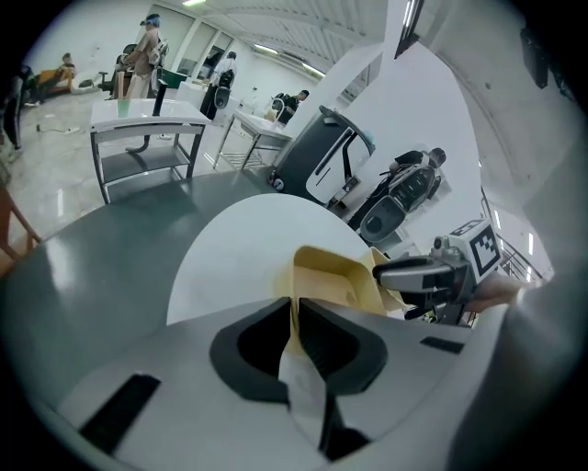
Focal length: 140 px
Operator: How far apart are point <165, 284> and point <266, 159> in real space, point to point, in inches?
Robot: about 78.8 inches
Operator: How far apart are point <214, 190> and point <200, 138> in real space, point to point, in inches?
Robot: about 16.0 inches
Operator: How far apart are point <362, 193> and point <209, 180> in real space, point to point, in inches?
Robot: about 92.8 inches
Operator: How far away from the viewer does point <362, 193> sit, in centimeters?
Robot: about 230.6 centimeters
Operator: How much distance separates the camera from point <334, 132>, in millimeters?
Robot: about 1102 millimeters
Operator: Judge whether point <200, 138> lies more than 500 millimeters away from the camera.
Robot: yep
